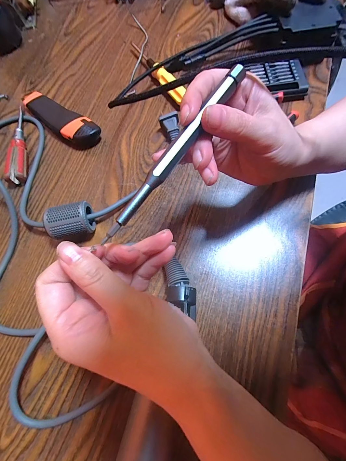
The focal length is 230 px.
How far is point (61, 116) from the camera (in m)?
0.323
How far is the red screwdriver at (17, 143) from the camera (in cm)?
32.1
